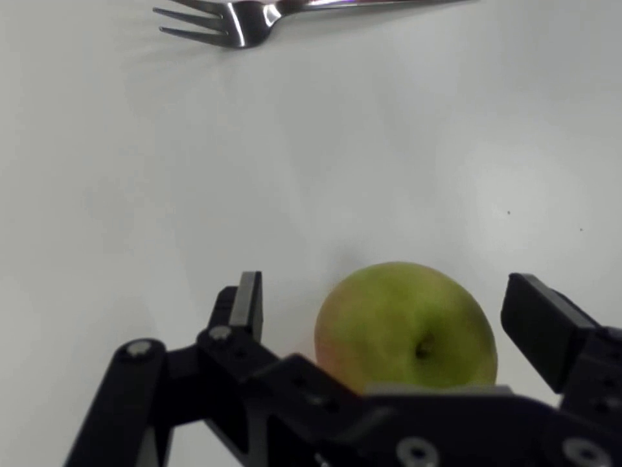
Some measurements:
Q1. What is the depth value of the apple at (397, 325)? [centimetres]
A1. Depth: 14.9 centimetres.

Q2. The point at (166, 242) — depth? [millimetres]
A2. Its depth is about 203 millimetres.

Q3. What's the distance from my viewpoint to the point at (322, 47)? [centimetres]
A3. Looks like 23.5 centimetres.

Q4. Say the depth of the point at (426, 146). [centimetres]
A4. Estimated at 23.8 centimetres.

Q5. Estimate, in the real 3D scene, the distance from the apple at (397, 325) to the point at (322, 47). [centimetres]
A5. The distance is about 15.7 centimetres.

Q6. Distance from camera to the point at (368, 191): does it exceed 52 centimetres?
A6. no

